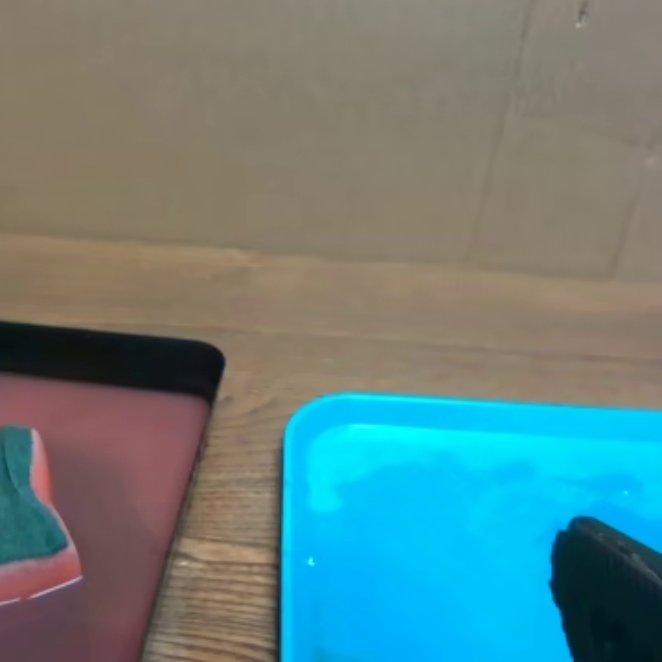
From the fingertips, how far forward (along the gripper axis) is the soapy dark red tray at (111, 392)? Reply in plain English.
The axial distance from the jaws to the soapy dark red tray at (111, 392) is 264 millimeters.
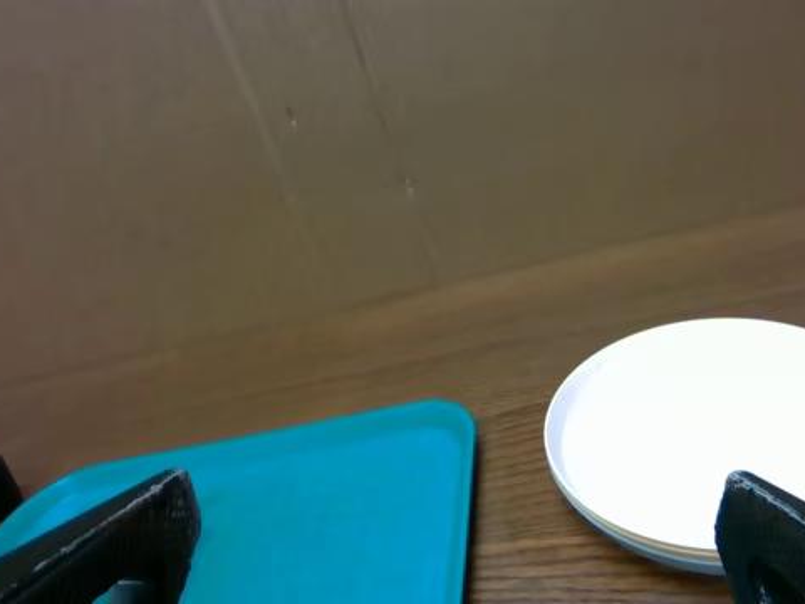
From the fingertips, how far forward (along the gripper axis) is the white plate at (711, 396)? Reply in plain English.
The axial distance from the jaws to the white plate at (711, 396) is 217 millimeters.
